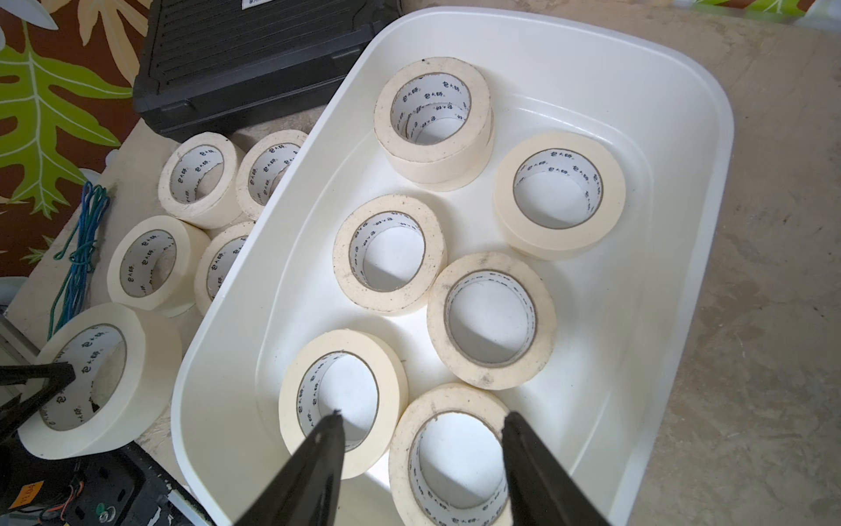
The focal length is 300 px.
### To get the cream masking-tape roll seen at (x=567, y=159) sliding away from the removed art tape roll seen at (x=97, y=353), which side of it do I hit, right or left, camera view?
left

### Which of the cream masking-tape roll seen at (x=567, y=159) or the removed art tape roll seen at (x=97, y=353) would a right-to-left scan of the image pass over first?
the cream masking-tape roll

